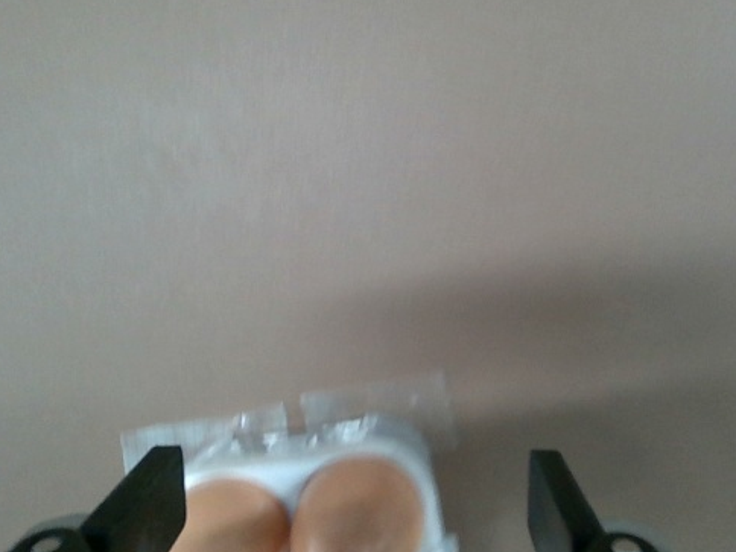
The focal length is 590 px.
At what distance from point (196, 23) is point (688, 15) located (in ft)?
0.614

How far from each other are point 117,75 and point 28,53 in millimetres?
37

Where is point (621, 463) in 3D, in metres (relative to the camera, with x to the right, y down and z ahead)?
(0.099, 0.073, 0.226)

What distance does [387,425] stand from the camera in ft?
0.740

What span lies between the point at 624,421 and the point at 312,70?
18.1cm

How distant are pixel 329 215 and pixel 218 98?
0.063 metres

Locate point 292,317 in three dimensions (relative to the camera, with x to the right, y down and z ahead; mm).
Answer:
(-29, 16, 233)

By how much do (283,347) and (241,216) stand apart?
5.4 cm

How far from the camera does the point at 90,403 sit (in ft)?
0.799

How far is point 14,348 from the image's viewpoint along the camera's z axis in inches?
9.62

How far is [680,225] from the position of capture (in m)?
0.216

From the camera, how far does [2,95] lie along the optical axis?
0.236 meters

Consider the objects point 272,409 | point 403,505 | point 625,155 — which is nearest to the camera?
point 403,505

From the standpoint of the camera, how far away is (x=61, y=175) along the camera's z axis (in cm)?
23.6

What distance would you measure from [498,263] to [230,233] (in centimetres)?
10.5

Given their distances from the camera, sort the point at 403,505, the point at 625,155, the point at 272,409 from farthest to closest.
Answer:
1. the point at 272,409
2. the point at 625,155
3. the point at 403,505

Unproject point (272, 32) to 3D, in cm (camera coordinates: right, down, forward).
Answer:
(-3.6, -9.4, 22.4)

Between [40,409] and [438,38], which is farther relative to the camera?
[40,409]

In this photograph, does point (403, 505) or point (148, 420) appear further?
point (148, 420)

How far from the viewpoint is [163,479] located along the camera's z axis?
141 mm

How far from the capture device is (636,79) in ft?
0.699

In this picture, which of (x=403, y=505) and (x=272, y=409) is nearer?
(x=403, y=505)

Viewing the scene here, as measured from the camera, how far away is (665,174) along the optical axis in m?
0.215
